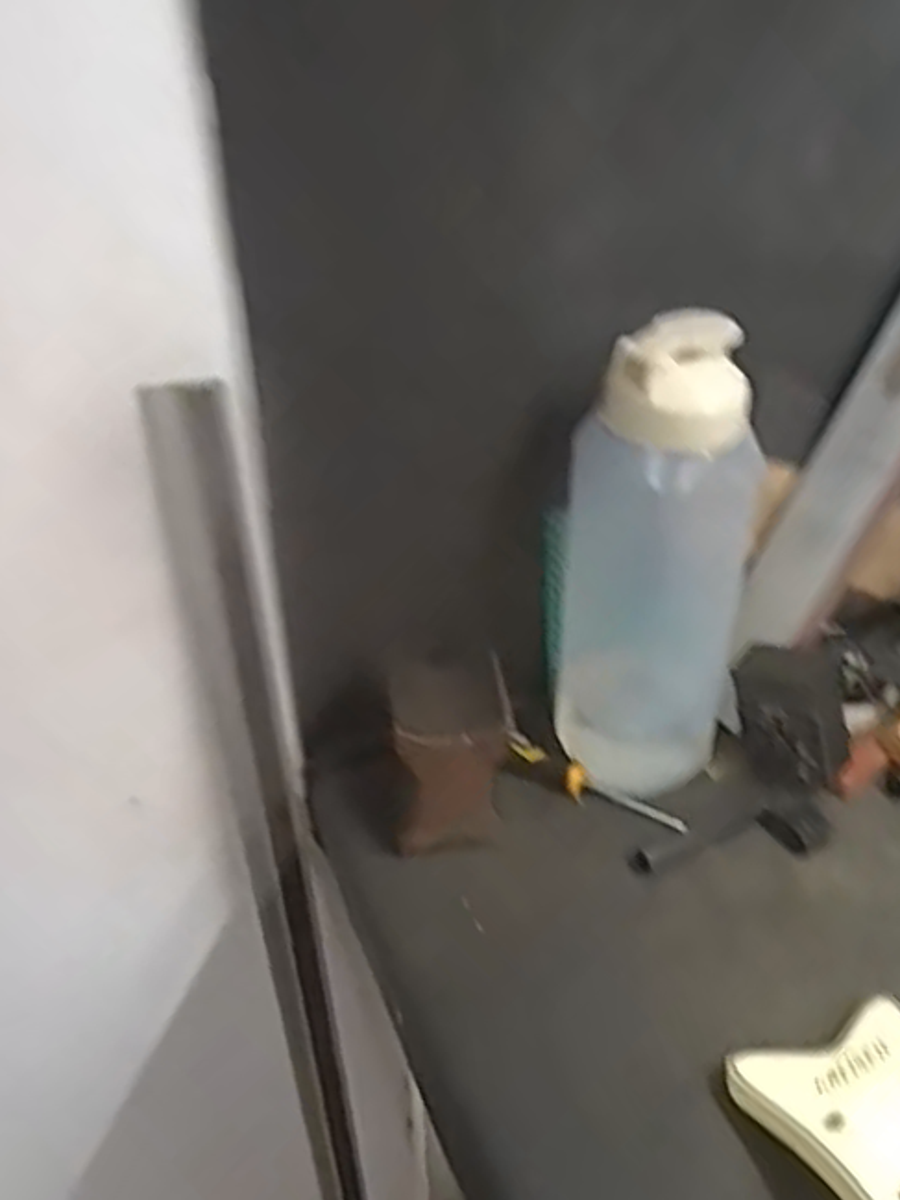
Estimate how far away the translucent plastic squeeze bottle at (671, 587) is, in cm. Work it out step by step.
Endpoints: (695, 309), (613, 793)
Real size ≈ 26.5 cm
Size in pixels = sqrt((695 - 613)^2 + (793 - 309)^2) = 491 px
Focal length ≈ 1060 px
Depth = focal length * real size / size in pixels = 1060 * 26.5 / 491 = 57.2 cm
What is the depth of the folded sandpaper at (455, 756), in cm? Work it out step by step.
Endpoints: (445, 660), (459, 848)
Real size ≈ 10.1 cm
Size in pixels = sqrt((459 - 445)^2 + (848 - 660)^2) = 189 px
Depth = focal length * real size / size in pixels = 1060 * 10.1 / 189 = 56.6 cm
